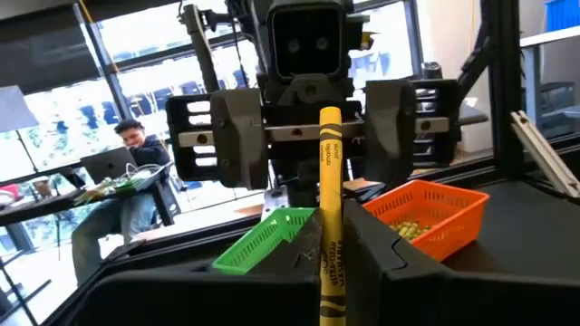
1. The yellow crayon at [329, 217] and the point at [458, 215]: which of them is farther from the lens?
That's the point at [458, 215].
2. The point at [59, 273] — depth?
It's about 2.44 meters away.
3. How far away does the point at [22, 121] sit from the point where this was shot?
I'd estimate 2.60 meters.
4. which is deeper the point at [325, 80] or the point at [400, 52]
That would be the point at [400, 52].
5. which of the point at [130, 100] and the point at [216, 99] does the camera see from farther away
The point at [130, 100] is the farther one.
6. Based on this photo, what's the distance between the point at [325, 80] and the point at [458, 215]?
Close to 0.24 meters.
